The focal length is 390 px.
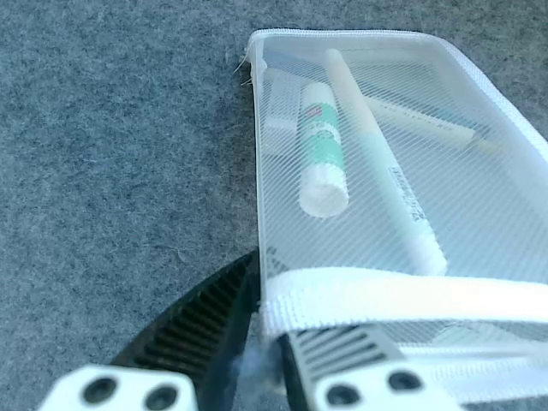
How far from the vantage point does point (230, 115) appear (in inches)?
9.77

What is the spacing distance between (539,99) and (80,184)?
30.3cm

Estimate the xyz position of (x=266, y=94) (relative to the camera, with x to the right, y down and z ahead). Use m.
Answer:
(-0.003, -0.062, 0.211)

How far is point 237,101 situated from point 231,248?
0.095 metres

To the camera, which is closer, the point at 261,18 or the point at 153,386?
the point at 153,386

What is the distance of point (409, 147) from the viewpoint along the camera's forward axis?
0.188 meters

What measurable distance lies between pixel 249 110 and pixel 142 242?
10.7 centimetres

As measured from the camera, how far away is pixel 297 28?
0.256 meters

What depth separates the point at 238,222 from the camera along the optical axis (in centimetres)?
24.1

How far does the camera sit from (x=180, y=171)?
243 millimetres

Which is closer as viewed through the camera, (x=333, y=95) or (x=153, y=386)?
(x=153, y=386)

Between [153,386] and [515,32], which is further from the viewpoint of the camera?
[515,32]

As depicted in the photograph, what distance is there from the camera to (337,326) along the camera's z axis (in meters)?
0.092

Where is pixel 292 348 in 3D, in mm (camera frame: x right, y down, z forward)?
(4, 31, 85)

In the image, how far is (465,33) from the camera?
0.260m

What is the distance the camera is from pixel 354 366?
0.259 feet

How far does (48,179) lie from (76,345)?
0.103m

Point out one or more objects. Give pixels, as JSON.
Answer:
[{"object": "long white pen", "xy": [385, 180]}, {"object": "green-labelled stick", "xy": [323, 154]}]
